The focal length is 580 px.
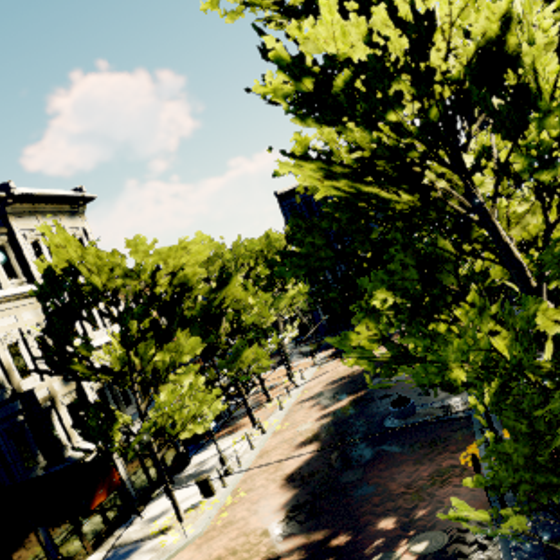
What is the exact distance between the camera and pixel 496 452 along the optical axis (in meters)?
7.81

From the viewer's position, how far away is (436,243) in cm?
692

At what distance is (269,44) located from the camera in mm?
6319

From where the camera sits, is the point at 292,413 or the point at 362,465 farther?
the point at 292,413

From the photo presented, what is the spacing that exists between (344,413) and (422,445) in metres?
7.78

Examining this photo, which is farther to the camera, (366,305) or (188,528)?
(188,528)

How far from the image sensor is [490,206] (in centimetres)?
729

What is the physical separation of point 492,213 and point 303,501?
1457 centimetres

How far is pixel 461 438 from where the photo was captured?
19360 millimetres

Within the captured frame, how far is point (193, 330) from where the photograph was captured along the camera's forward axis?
1085 inches

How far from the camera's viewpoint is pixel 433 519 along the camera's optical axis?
14.7 m

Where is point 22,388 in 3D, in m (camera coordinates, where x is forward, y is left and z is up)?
(21.16, 9.54, -4.12)

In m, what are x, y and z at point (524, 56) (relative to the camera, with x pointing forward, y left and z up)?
(5.37, -2.17, 1.93)

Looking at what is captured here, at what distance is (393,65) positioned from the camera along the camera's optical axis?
21.8 ft

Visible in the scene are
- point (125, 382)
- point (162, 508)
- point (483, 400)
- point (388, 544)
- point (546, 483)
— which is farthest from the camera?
point (162, 508)

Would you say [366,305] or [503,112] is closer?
[503,112]

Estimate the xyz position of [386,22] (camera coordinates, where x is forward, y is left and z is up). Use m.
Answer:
(6.96, -1.22, 2.86)

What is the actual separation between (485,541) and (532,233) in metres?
8.49

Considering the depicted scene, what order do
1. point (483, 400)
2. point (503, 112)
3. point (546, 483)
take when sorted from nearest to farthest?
1. point (483, 400)
2. point (503, 112)
3. point (546, 483)

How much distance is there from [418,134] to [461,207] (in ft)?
6.01

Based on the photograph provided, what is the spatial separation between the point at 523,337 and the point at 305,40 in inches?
156

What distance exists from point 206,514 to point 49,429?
647cm

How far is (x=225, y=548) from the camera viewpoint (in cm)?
1758
